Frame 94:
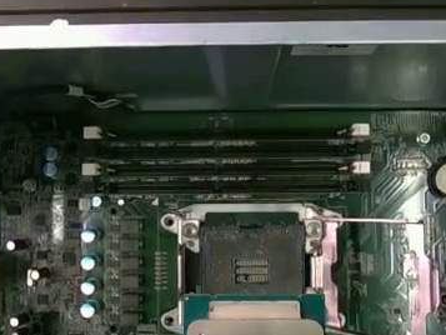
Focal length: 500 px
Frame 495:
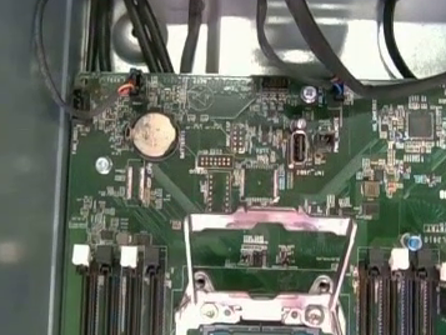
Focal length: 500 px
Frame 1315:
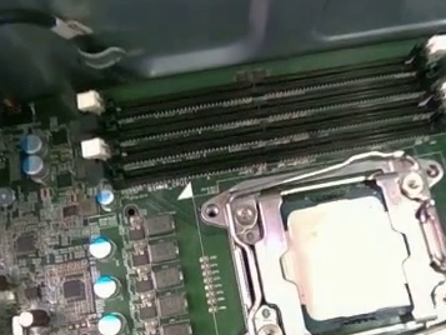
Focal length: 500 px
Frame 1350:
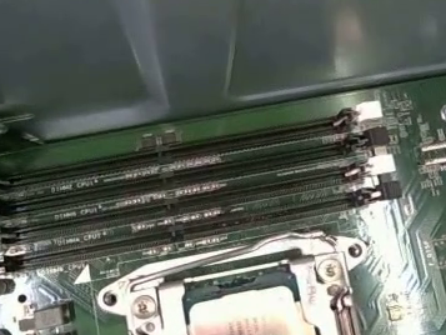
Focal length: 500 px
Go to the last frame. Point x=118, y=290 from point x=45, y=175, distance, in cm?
5.2 cm.
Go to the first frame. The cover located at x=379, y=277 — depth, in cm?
27.8 cm.
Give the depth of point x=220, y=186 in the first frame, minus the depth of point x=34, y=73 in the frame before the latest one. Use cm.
8.7 cm.
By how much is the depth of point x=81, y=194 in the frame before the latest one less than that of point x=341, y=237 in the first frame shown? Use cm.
7.8 cm.
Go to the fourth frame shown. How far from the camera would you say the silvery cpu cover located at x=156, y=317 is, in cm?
17.9 cm.
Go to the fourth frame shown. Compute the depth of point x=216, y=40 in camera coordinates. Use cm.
13.5 cm.
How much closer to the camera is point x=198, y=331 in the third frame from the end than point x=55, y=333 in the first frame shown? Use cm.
6.0 cm.
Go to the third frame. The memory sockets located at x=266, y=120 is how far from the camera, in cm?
21.2 cm.
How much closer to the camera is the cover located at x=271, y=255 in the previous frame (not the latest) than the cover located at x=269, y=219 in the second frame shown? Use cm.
3.6 cm.
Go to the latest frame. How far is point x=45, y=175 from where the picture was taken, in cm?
18.9 cm.
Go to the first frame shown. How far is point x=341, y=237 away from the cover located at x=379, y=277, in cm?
3.1 cm.
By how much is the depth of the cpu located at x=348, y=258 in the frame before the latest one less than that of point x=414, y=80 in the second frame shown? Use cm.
3.4 cm.
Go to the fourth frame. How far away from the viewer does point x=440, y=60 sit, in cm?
19.3 cm.
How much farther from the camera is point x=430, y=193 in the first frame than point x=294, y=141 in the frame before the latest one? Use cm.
7.2 cm.
